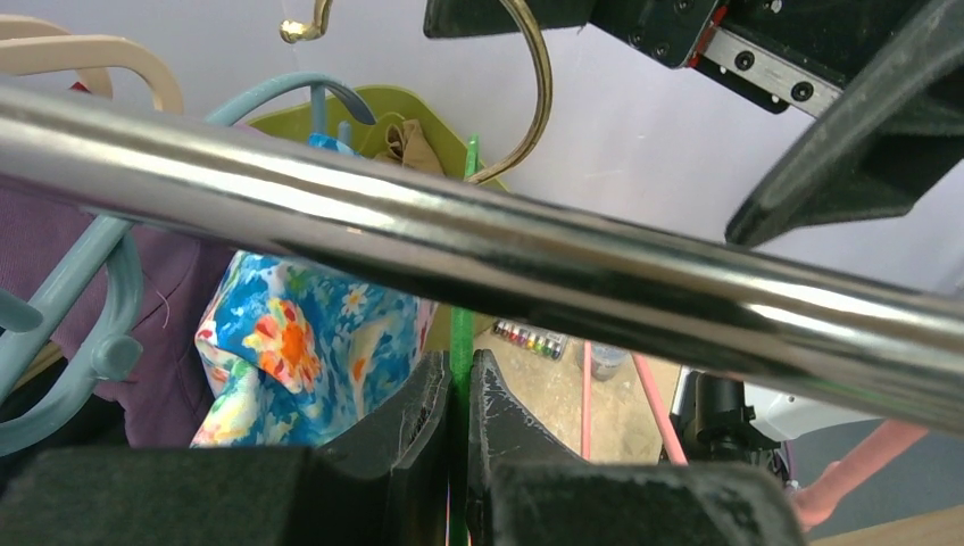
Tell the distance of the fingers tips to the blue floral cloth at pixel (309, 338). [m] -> 0.109
